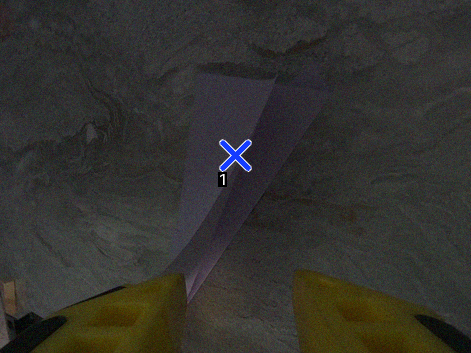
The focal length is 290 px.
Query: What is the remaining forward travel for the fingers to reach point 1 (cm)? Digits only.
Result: 8.3
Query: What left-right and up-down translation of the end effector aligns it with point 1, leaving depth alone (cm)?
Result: left by 0.1, up by 1.3
